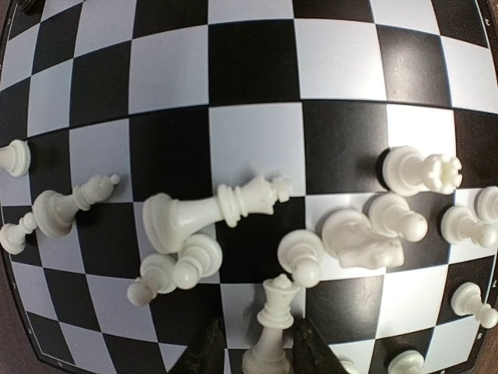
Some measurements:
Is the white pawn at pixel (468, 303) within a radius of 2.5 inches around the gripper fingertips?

no

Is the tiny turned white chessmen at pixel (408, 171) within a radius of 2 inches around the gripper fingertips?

no

